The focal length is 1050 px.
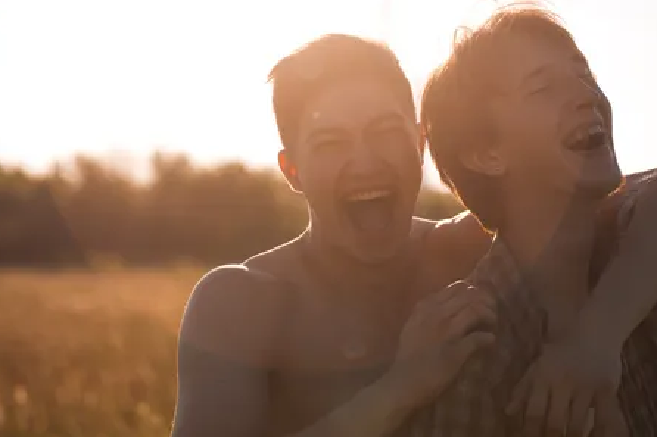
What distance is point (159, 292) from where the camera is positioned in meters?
21.1

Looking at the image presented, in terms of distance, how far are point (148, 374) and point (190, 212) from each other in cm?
3618

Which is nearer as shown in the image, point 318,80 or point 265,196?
point 318,80

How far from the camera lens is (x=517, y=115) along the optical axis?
2764mm

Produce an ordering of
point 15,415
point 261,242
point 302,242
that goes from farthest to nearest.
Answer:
point 261,242 > point 15,415 > point 302,242

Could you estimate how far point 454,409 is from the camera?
258 cm

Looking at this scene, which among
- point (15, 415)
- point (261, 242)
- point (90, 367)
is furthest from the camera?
point (261, 242)

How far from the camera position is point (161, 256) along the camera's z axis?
44.4 meters

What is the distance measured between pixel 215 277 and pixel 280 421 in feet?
1.53

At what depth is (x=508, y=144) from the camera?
9.23 feet

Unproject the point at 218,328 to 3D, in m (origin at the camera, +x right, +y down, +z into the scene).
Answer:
(-0.30, 0.30, 2.90)

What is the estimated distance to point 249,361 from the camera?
2.90 meters

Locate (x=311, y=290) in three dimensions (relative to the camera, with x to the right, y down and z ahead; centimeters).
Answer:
(-5, 22, 317)

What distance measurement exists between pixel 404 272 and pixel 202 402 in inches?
31.6

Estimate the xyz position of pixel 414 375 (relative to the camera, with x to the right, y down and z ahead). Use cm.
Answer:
(20, 37, 246)

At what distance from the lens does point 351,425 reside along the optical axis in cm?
252

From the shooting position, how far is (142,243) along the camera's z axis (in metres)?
45.3

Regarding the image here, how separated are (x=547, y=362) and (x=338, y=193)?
0.95 meters

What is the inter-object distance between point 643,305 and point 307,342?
1.01 metres

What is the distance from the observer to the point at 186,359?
288cm

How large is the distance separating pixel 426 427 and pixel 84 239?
44.4 metres

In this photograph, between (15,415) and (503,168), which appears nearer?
(503,168)

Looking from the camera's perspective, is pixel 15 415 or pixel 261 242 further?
pixel 261 242
